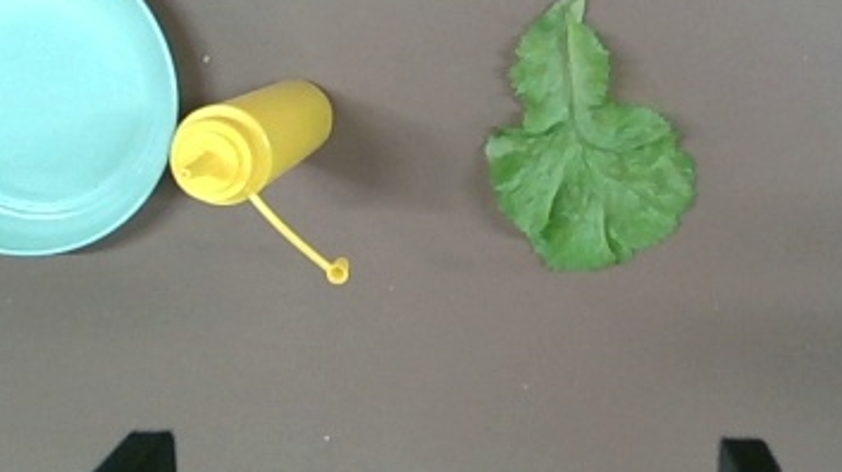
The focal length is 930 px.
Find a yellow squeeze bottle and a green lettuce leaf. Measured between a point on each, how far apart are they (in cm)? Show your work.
Yellow squeeze bottle: pixel (237, 144), depth ≈ 41.8 cm
Green lettuce leaf: pixel (592, 177), depth ≈ 56.0 cm
Offset across the image ≈ 17.4 cm
Depth offset = 56.0 - 41.8 = 14.2 cm
Straight-line distance = sqrt(offset across the image^2 + depth offset^2) = sqrt(17.4^2 + 14.2^2) = 22.5 cm
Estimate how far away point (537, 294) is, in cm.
58.2
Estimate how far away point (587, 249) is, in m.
0.568
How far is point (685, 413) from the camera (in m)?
0.593
